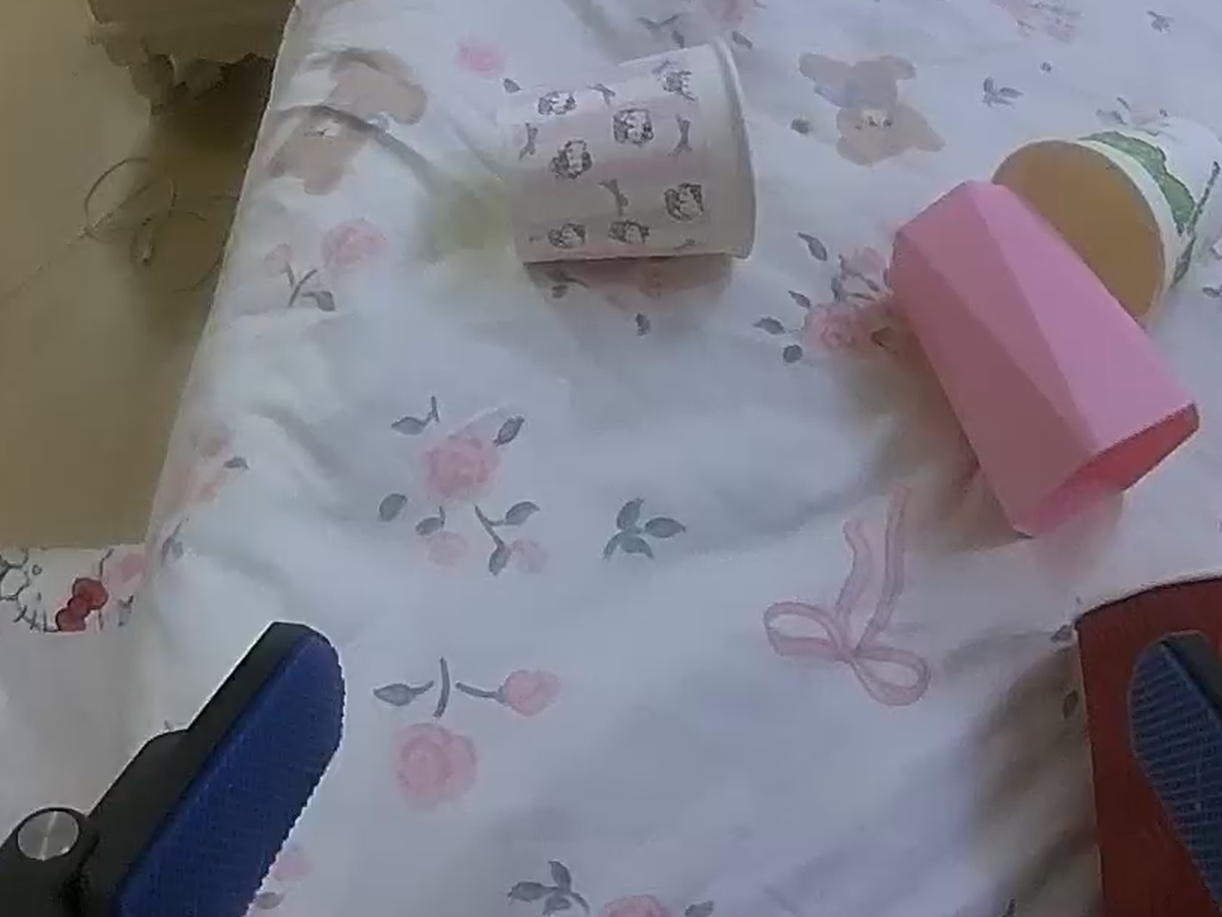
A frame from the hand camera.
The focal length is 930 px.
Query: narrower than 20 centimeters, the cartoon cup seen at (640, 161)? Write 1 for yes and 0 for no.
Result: 1
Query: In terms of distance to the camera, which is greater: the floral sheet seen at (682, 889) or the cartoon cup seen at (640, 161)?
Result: The cartoon cup
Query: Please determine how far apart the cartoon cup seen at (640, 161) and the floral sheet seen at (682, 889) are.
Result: 195 millimeters
